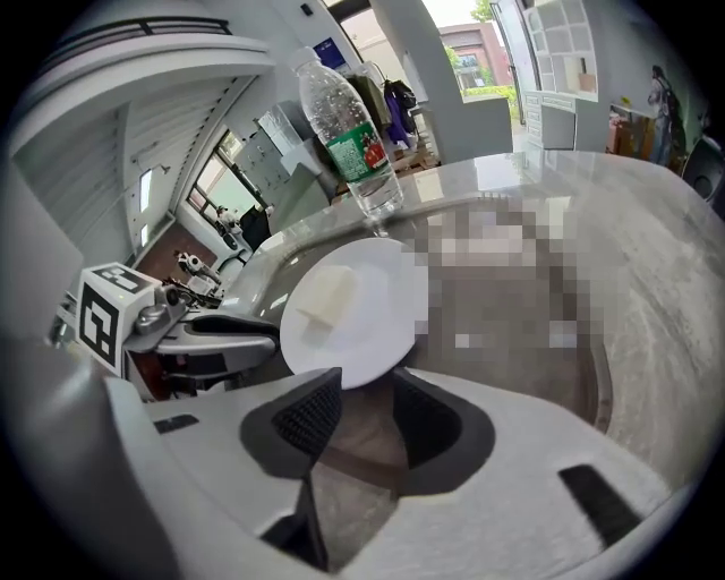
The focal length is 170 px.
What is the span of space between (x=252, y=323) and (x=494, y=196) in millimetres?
317

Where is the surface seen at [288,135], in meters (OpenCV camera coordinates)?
(-1.089, -2.120, 1.856)

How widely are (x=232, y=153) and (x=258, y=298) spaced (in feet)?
14.770

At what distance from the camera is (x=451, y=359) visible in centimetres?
10.2

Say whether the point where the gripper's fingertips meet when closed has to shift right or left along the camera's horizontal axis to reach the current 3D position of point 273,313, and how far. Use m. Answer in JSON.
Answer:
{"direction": "left", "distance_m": 0.121}

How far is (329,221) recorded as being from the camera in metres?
0.312

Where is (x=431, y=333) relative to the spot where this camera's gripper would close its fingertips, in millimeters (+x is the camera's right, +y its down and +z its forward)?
(56, -16, 13)

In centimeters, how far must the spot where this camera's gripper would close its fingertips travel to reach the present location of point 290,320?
8.5

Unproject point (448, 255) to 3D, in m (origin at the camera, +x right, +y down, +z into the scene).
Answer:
(0.079, -0.027, 0.151)

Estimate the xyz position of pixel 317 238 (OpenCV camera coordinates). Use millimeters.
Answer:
(-82, -80, 288)

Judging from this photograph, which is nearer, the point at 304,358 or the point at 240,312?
the point at 304,358

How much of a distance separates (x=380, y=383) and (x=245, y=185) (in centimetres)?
478.3

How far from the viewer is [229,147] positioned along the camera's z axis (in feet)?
8.046

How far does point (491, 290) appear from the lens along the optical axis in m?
0.115

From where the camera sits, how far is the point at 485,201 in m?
0.167

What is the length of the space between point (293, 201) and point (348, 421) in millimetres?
3087

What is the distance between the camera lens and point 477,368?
0.299 ft

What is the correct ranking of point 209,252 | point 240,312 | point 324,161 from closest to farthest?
point 240,312, point 324,161, point 209,252

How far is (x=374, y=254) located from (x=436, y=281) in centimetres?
6.1

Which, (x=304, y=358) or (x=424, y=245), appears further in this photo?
(x=424, y=245)

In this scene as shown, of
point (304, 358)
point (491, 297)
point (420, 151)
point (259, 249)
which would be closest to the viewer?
point (491, 297)

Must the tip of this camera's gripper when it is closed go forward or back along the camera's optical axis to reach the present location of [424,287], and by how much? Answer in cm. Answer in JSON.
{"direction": "forward", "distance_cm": 3.3}

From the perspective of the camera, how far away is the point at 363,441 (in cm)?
9.2

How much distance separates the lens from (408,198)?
23.8 centimetres

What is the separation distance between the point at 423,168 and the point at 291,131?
1.898 meters

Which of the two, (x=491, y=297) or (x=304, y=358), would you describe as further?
(x=304, y=358)

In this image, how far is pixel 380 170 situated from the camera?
7.06 inches
